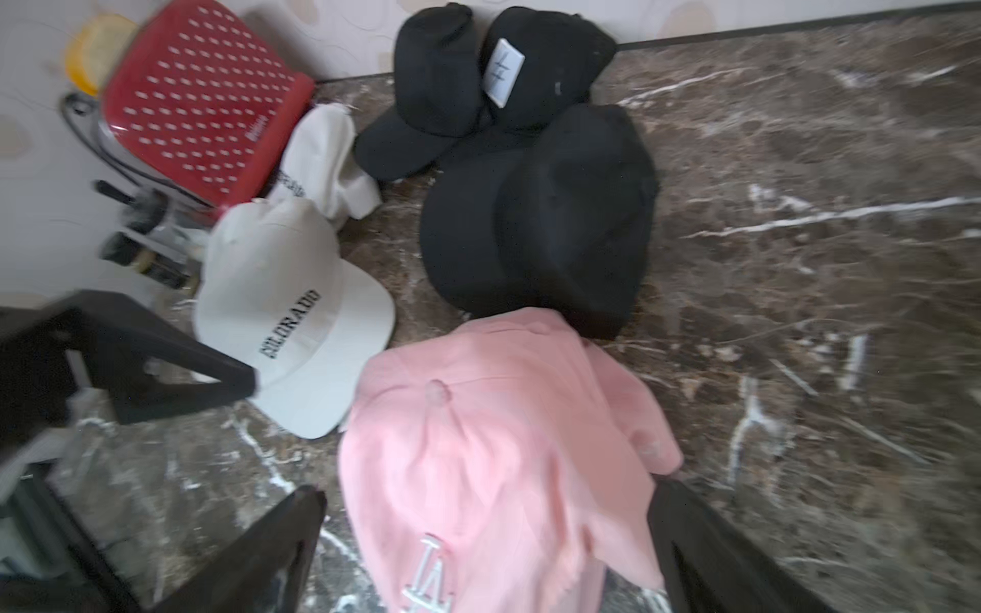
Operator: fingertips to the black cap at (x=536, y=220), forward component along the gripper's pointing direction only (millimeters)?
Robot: About 193 mm.
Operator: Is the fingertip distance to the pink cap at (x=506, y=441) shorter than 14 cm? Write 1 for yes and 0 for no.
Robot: 1
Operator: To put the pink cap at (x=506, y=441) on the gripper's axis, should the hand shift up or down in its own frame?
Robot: Down.
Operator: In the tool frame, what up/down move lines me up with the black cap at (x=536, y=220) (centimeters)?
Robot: 2.6 cm up.
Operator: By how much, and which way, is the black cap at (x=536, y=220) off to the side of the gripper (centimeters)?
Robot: 3.3 cm to the right.
